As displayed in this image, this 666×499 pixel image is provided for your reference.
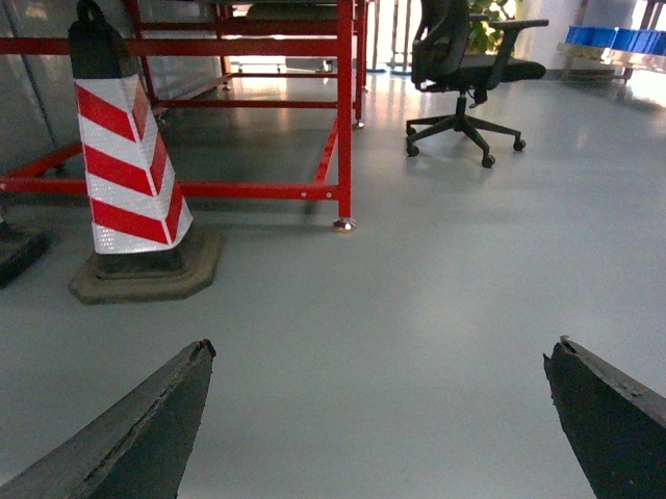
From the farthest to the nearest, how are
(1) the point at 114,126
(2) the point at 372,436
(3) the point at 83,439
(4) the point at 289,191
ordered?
1. (4) the point at 289,191
2. (1) the point at 114,126
3. (2) the point at 372,436
4. (3) the point at 83,439

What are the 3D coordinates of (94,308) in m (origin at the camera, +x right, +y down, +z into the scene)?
(-0.620, 0.125, 1.055)

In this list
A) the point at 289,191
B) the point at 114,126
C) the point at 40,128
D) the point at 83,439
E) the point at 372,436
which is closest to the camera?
the point at 83,439

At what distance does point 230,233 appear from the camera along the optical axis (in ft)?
4.559

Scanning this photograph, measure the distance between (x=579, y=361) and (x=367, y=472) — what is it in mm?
698

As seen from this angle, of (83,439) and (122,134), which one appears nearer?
(83,439)

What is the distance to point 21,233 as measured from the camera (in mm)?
1261

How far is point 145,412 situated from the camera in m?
0.076

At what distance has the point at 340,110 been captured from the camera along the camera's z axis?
3.944ft

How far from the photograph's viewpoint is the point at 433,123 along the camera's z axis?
2295 millimetres

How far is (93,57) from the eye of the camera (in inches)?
35.68

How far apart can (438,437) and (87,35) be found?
1084 millimetres

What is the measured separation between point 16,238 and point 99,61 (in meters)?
0.651

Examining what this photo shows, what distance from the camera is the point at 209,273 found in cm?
114.0

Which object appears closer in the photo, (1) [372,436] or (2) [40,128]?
(1) [372,436]

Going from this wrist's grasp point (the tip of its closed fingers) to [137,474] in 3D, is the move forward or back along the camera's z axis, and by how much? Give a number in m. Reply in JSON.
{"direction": "back", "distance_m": 0.027}

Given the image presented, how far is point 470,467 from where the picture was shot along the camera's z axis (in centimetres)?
70.4

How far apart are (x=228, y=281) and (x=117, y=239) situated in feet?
0.979

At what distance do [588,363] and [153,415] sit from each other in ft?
0.285

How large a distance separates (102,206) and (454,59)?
4.995 ft

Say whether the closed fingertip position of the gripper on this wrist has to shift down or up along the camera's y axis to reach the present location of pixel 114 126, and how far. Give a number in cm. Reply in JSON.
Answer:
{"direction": "up", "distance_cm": 33.1}

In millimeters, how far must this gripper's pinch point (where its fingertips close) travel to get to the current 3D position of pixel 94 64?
1075

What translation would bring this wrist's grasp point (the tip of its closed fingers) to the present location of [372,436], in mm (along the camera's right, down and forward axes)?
(51, 298, 653)

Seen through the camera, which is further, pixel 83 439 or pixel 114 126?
pixel 114 126

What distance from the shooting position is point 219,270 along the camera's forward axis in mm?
1200

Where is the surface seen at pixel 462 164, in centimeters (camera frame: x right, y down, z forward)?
(59.1, -45.2, 199.5)

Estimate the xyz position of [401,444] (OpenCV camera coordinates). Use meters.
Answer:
(0.110, 0.330, 0.740)
